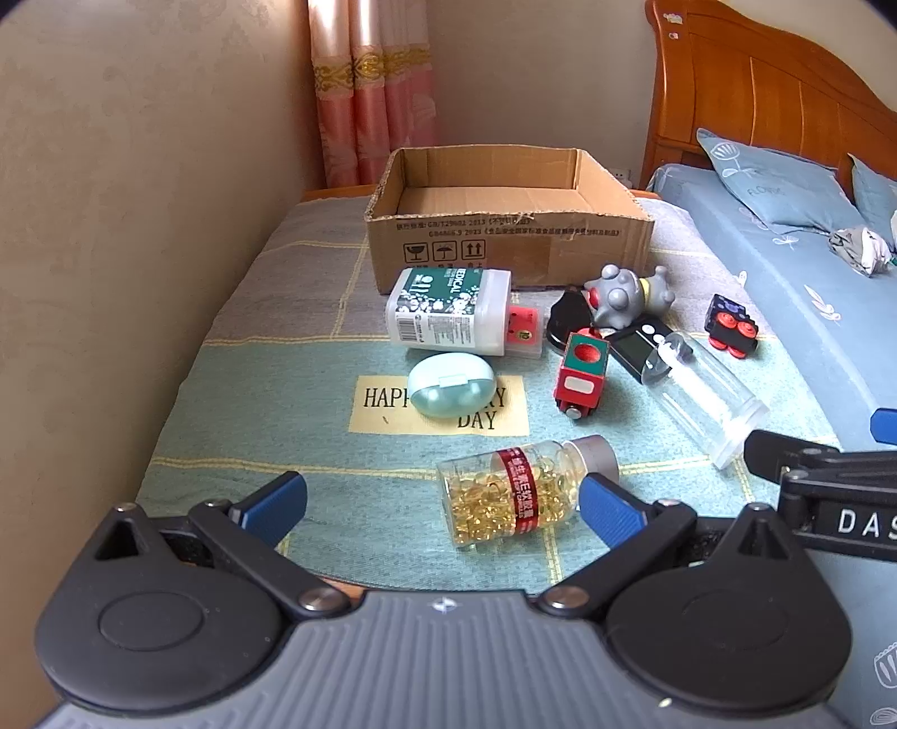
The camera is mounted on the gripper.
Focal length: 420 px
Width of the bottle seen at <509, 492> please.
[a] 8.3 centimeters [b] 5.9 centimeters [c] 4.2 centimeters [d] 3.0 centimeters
[c]
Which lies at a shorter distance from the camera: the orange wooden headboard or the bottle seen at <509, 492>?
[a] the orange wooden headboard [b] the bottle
[b]
